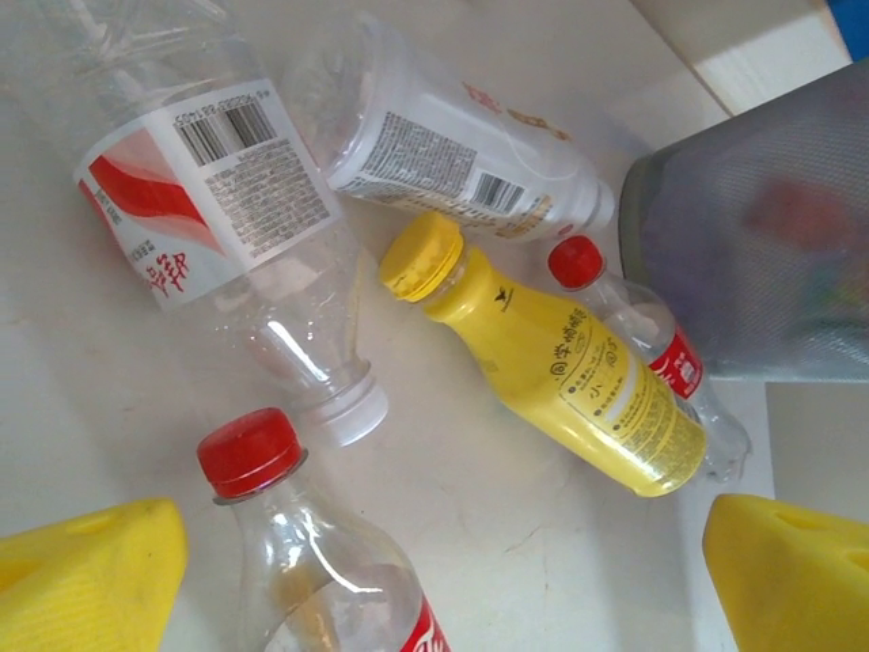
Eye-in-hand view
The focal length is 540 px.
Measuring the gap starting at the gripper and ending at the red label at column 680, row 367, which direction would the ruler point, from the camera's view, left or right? right
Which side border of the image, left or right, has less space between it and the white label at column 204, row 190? left
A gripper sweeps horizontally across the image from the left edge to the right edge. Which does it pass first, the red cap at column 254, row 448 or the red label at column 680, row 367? the red cap
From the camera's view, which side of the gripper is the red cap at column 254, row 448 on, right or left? left
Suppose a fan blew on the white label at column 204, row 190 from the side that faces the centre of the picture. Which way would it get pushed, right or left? left
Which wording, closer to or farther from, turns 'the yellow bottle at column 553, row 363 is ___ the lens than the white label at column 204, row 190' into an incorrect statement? closer to
